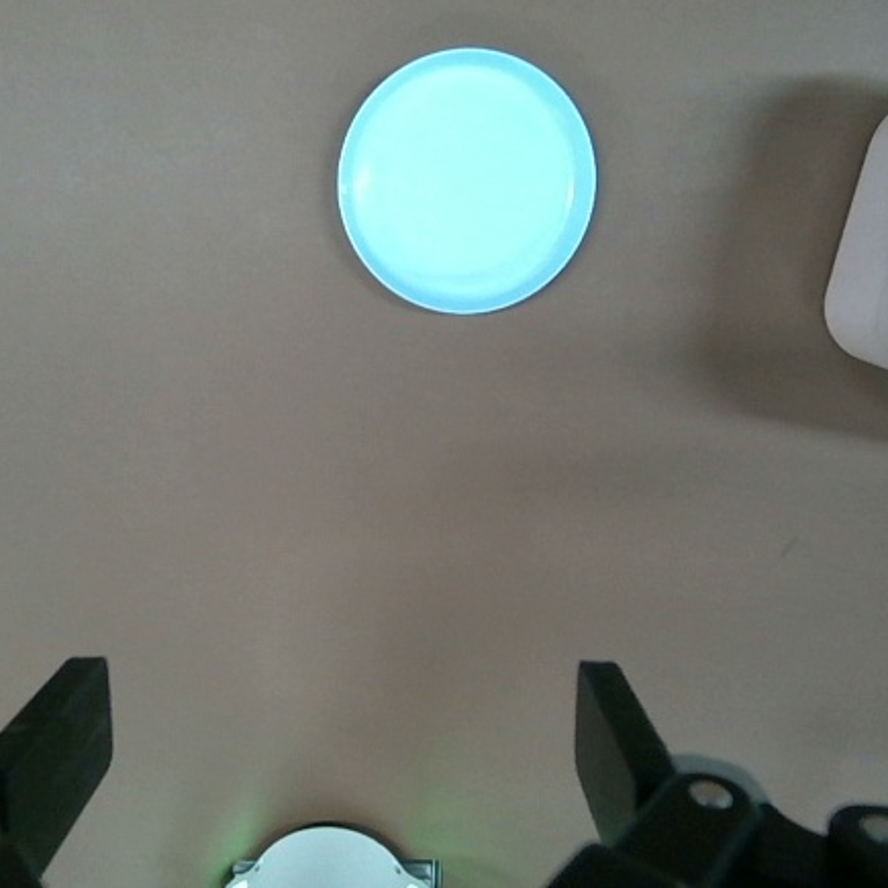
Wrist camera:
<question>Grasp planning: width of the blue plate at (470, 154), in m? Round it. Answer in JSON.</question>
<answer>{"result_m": 0.18}</answer>
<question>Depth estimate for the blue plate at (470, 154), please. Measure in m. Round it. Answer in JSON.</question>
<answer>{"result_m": 0.58}</answer>
